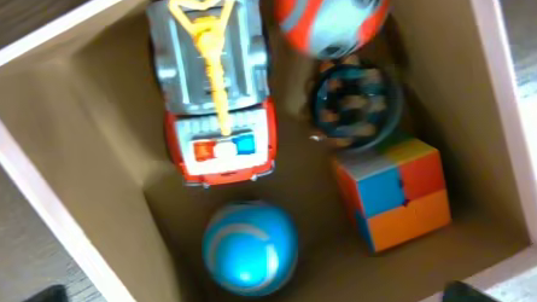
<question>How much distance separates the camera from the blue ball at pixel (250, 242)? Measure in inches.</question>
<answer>It's 8.9 inches away.</answer>
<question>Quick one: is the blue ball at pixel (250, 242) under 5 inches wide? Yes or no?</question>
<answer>yes</answer>
